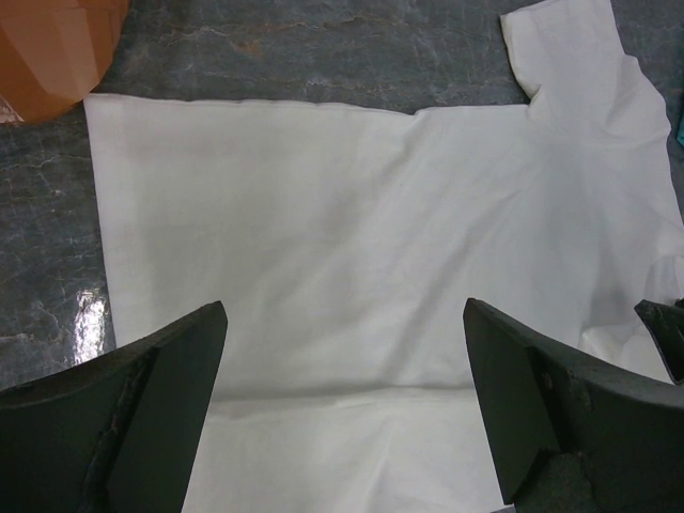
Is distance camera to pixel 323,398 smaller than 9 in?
No.
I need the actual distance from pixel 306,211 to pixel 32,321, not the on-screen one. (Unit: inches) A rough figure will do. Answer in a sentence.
A straight line from pixel 306,211 to pixel 32,321 would be 7 in long.
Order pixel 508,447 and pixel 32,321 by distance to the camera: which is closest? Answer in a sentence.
For pixel 508,447 versus pixel 32,321, closer to the camera is pixel 508,447.
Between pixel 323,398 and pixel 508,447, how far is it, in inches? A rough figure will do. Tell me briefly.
Straight-line distance, pixel 508,447 to pixel 323,398: 9 in.
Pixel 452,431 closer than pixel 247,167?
No.
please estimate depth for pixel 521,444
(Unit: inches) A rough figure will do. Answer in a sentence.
Along the camera's viewing axis, pixel 521,444 is 4 in out.
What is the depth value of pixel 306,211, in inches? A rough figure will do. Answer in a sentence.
Pixel 306,211 is at a depth of 13 in.
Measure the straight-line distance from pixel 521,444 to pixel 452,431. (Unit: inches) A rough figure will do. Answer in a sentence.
The real-world distance between pixel 521,444 and pixel 452,431 is approximately 11 in.
